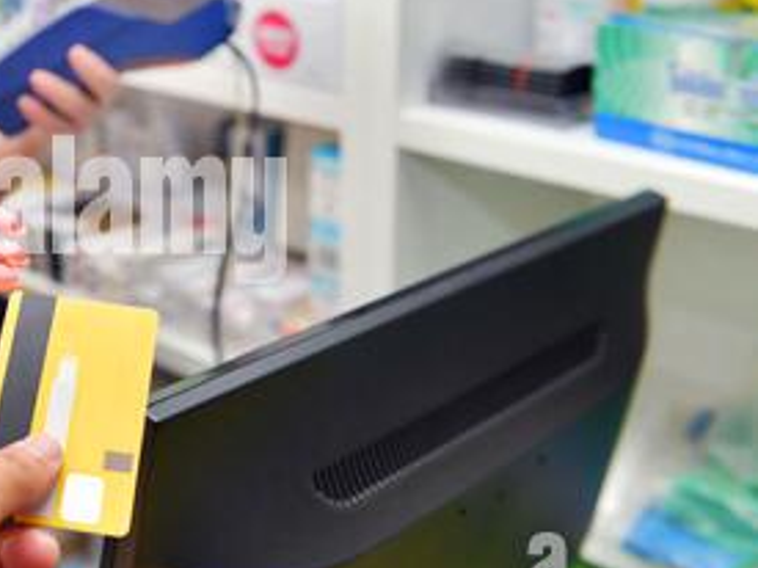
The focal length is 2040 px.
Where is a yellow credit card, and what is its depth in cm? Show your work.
Position in the image: (75, 403)
Edges: (62, 299), (92, 533)
Size in pixels = √((92 − 62)² + (533 − 299)²) = 236 px
True size ≈ 9.6 cm
Distance = focal length × true size ÷ size in pixels = 2040 × 9.6 ÷ 236 = 83.0 cm
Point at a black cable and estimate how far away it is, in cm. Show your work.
Position in the image: (232, 216)
Edges: (216, 359), (249, 59)
Size in pixels = √((249 − 216)² + (359 − 59)²) = 302 px
True size ≈ 23.4 cm
Distance = focal length × true size ÷ size in pixels = 2040 × 23.4 ÷ 302 = 158.1 cm
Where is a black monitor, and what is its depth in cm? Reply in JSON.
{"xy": [392, 448], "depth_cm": 91.4}
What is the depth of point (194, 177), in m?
1.619
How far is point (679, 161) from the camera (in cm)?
112.2
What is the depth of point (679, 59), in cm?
110.9
